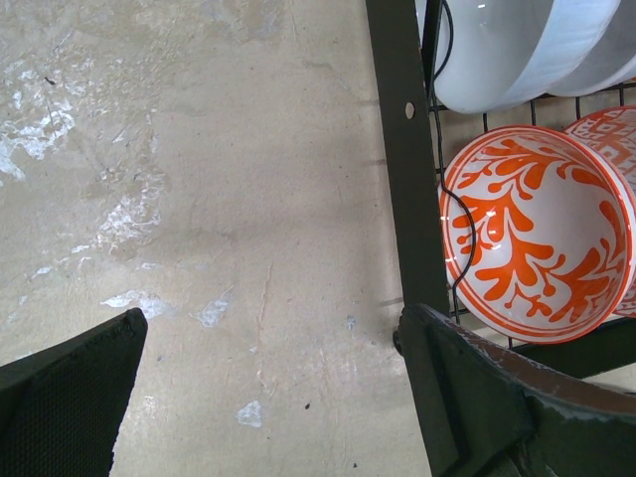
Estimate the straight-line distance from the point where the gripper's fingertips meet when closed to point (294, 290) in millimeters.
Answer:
119

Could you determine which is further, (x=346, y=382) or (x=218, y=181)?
(x=346, y=382)

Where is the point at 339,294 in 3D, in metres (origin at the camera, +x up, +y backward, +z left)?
(-0.036, -0.274, -0.013)

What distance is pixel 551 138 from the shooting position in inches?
8.15

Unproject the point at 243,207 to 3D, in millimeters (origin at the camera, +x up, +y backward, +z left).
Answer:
(19, -256, 45)

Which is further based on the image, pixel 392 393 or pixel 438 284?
pixel 392 393

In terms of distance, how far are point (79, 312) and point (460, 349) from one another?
0.213m

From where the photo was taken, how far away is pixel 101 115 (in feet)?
0.762

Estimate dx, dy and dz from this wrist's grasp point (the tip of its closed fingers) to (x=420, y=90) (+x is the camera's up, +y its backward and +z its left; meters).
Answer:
(0.096, -0.055, -0.061)

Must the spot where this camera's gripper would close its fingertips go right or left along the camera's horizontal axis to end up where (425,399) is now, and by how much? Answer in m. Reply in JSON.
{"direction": "right", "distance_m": 0.048}

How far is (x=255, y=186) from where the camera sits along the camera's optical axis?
0.257 meters

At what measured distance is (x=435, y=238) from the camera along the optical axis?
210 mm

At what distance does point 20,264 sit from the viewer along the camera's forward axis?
0.740 feet

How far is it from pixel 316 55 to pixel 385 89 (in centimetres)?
5.3

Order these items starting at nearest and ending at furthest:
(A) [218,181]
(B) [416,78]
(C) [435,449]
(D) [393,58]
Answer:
(C) [435,449]
(B) [416,78]
(D) [393,58]
(A) [218,181]

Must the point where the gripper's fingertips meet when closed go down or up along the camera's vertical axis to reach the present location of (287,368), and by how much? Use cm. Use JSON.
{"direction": "down", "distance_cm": 5.5}

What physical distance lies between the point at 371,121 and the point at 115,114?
5.99 inches

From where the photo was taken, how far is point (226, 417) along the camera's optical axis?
260mm

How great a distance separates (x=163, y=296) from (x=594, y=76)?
0.265 meters

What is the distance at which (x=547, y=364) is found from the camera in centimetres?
25.9

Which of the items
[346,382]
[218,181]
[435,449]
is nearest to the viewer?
[435,449]

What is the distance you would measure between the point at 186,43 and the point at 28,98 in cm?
9.0

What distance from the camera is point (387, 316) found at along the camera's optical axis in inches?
11.18

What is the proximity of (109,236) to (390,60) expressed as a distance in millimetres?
182

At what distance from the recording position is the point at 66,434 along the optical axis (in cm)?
9.4

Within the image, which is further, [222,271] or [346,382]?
[346,382]

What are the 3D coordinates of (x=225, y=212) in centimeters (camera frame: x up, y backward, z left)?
(1.6, -25.3, 5.5)
